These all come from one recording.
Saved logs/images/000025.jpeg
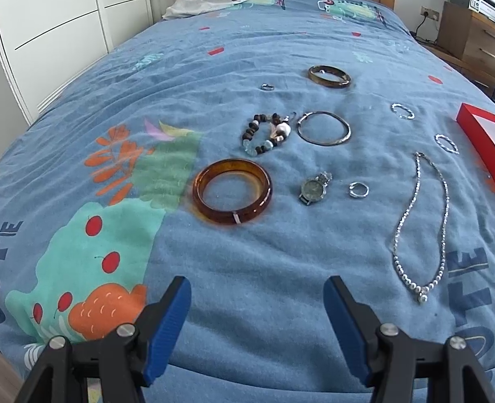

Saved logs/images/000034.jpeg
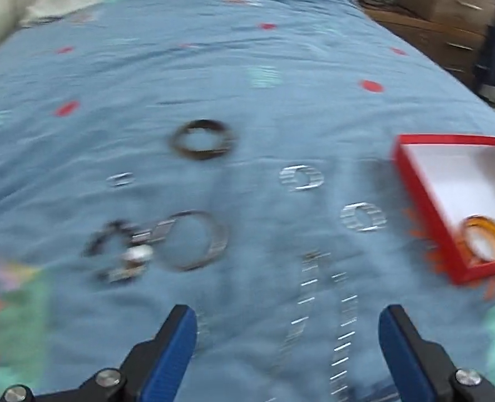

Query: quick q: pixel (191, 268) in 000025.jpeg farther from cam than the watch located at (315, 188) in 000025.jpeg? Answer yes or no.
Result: No
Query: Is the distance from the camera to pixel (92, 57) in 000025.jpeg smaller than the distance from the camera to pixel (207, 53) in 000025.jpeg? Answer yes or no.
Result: No
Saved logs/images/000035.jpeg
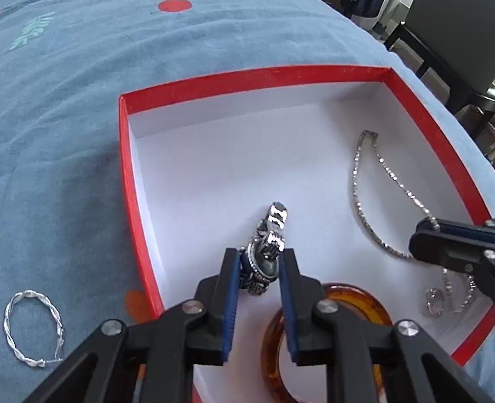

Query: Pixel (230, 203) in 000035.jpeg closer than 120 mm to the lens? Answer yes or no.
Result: No
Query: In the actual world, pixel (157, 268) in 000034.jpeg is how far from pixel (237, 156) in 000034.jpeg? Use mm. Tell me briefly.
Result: About 173 mm, straight-line.
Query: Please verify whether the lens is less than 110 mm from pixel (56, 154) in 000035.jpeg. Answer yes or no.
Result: No
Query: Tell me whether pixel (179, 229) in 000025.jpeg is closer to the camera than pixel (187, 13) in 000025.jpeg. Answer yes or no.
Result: Yes
